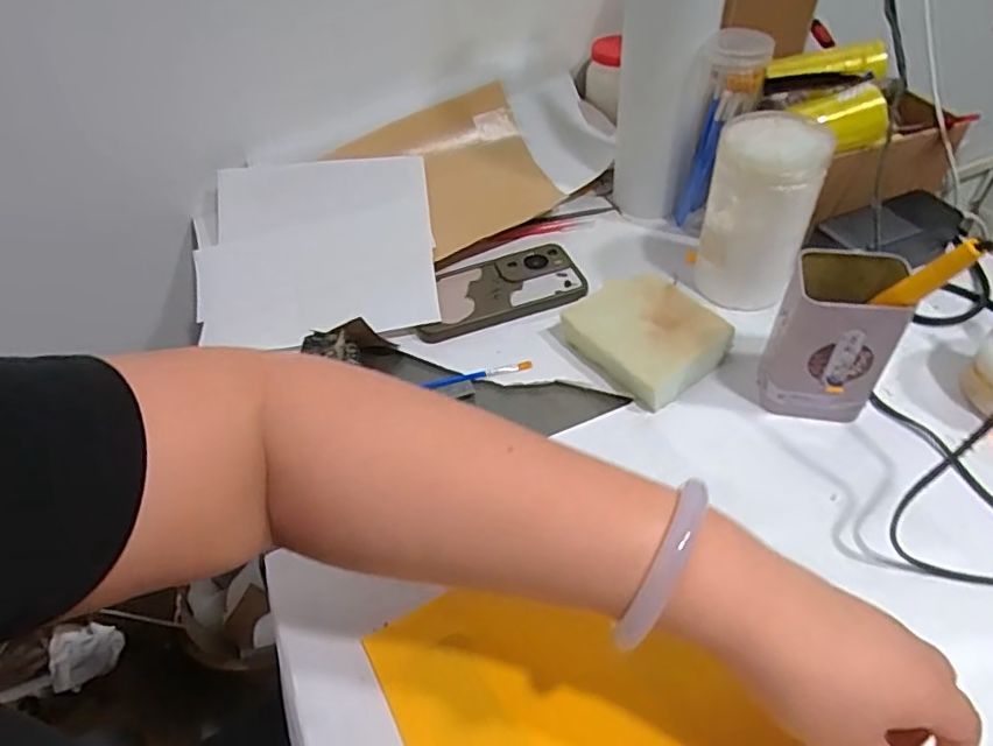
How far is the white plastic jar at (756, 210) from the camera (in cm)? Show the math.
Opposite edges: (786, 112), (726, 308)
Physical span across the line of sight ~ 17.5 cm
Apparent span = sqrt((786 - 726)**2 + (308 - 112)**2) = 205 px
Focal length ~ 660 px
Distance from the camera = focal length * physical span / apparent span = 660 * 17.5 / 205 = 56.3 cm
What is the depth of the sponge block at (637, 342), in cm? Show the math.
Opposite edges: (596, 290), (702, 378)
Physical span across the line of sight ~ 11.5 cm
Apparent span = sqrt((702 - 596)**2 + (378 - 290)**2) = 138 px
Distance from the camera = focal length * physical span / apparent span = 660 * 11.5 / 138 = 55.0 cm
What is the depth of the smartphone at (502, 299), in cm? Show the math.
Opposite edges: (415, 328), (585, 279)
Physical span across the line of sight ~ 16.6 cm
Apparent span = sqrt((585 - 415)**2 + (328 - 279)**2) = 177 px
Distance from the camera = focal length * physical span / apparent span = 660 * 16.6 / 177 = 61.9 cm
